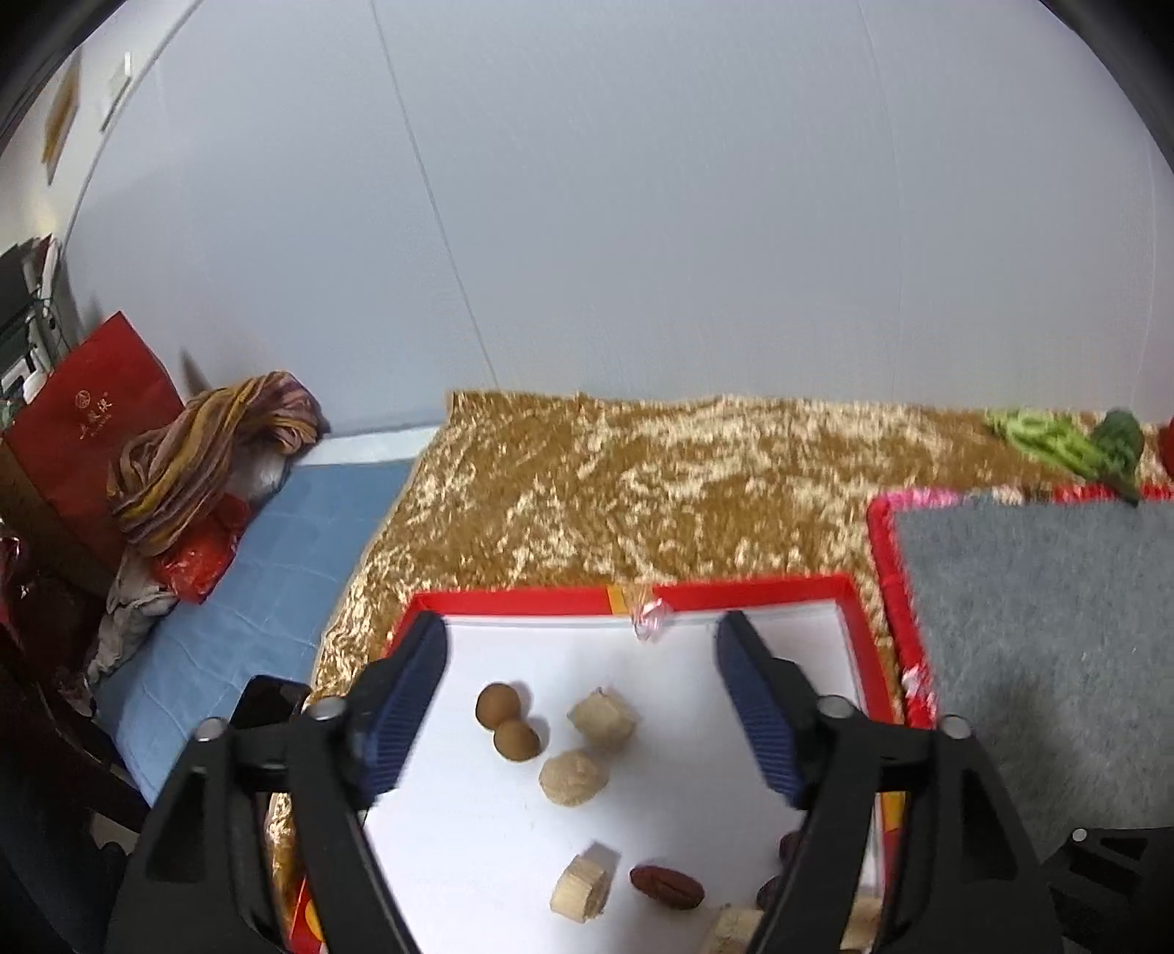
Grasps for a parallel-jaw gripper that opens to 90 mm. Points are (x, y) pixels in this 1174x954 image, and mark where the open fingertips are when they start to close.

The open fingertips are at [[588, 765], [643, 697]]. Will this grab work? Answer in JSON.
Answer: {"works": false, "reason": "blocked"}

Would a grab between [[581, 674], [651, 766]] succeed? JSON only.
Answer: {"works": true}

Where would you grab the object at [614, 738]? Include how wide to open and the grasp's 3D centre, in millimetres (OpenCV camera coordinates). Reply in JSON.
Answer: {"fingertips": [[558, 696], [657, 750]], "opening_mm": 59, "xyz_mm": [11, 108, 198]}

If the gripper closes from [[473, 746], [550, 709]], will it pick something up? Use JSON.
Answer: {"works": true}

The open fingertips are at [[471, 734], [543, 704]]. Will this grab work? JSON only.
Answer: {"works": true}

